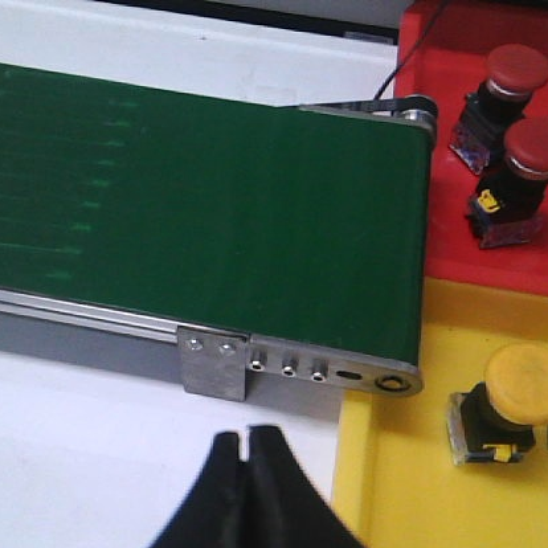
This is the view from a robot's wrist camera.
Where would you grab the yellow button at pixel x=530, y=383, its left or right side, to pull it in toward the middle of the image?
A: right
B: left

B

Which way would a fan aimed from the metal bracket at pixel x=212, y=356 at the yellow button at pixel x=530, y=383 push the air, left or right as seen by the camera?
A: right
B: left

A

